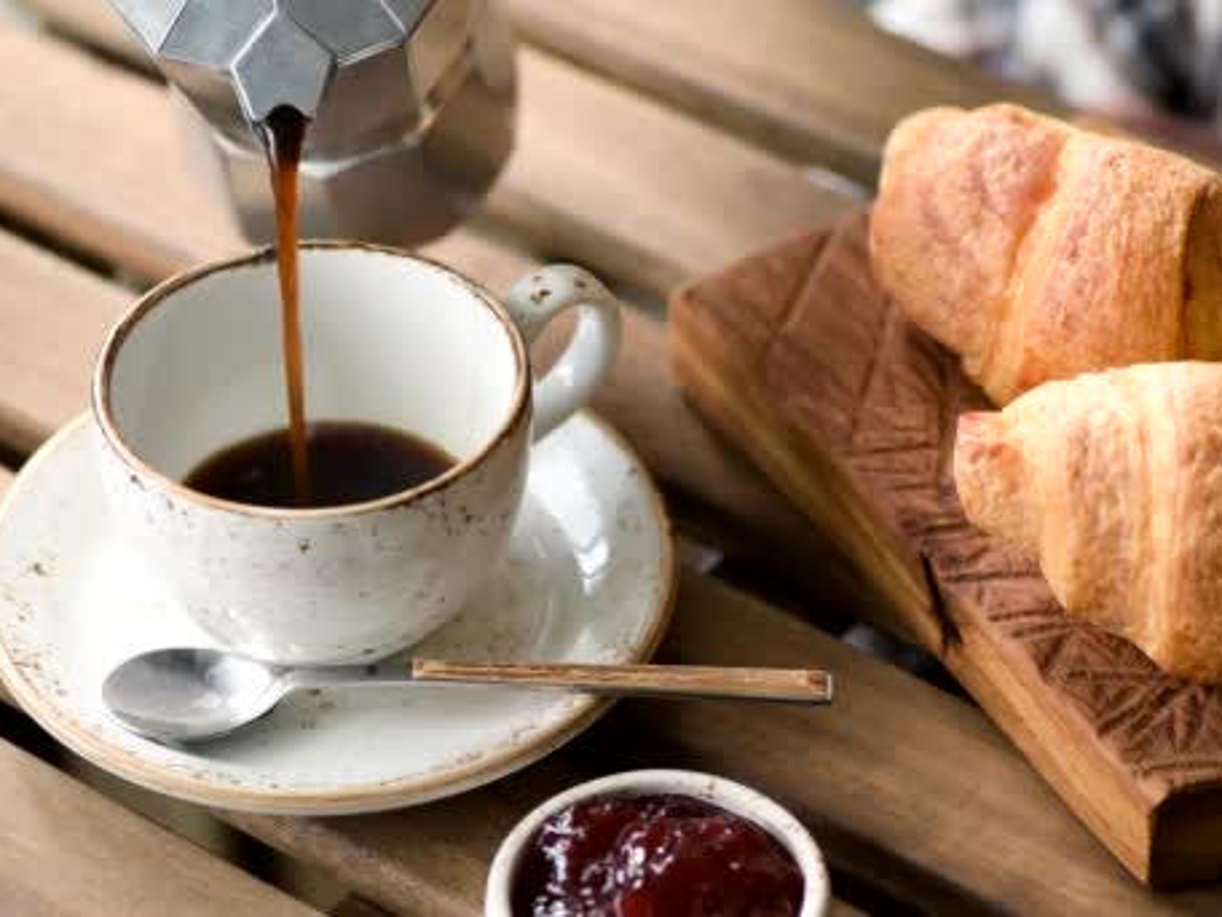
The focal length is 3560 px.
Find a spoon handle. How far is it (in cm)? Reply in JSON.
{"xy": [641, 677], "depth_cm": 74.7}
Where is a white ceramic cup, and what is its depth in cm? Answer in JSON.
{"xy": [349, 376], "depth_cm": 81.3}
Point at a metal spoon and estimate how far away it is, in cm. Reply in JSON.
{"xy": [261, 687], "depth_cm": 75.1}
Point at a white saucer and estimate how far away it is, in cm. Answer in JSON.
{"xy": [336, 733], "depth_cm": 74.7}
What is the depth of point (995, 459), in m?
0.754
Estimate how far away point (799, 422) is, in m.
0.808
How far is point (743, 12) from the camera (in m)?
0.976
